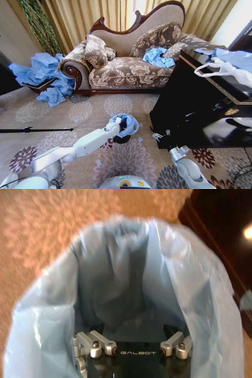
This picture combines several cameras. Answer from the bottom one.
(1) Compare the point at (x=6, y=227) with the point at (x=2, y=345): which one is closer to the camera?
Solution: The point at (x=2, y=345)
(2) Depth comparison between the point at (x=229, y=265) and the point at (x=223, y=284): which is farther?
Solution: The point at (x=229, y=265)
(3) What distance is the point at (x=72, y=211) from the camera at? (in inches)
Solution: Roughly 20.7 inches
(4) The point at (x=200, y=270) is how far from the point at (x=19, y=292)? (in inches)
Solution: Roughly 19.4 inches
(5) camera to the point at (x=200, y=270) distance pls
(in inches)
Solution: Roughly 5.9 inches
